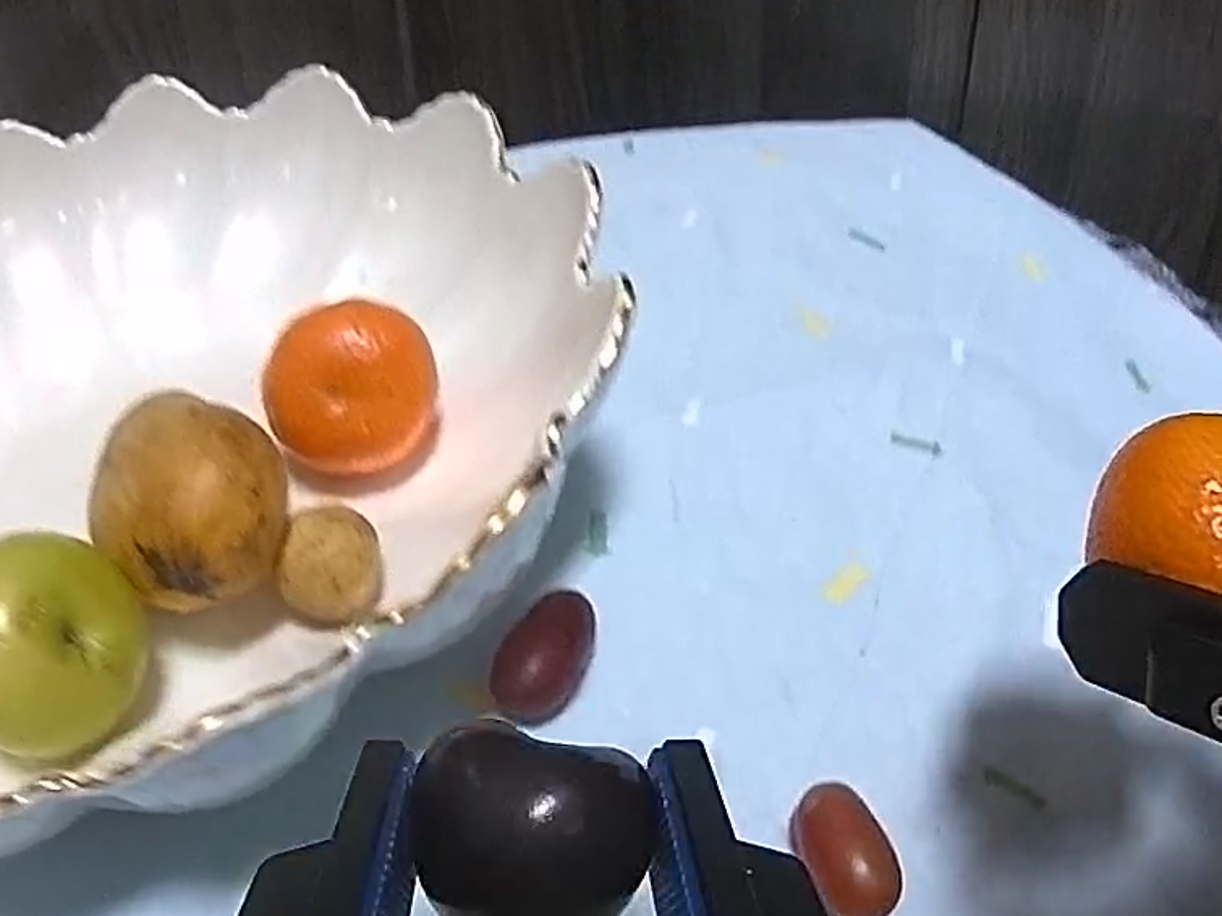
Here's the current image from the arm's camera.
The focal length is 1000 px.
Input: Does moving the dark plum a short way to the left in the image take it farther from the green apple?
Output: no
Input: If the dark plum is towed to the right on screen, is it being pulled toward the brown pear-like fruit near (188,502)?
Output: no
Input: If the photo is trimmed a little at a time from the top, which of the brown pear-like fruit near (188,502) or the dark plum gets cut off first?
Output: the brown pear-like fruit
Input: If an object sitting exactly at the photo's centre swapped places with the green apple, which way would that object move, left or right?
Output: left
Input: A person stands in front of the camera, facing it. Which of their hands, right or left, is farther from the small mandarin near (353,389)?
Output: left
